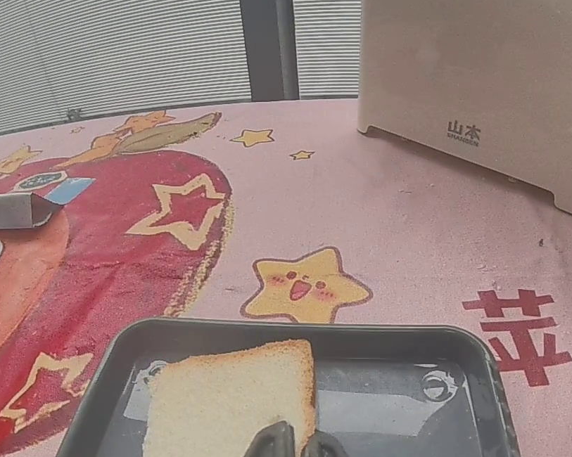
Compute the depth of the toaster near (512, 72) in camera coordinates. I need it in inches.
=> 8.1 in
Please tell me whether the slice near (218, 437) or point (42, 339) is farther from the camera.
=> Point (42, 339)
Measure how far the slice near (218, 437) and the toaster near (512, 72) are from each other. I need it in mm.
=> 259 mm
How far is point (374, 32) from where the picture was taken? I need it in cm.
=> 27.4 cm
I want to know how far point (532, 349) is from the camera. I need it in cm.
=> 14.0 cm
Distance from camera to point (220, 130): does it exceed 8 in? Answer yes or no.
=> Yes
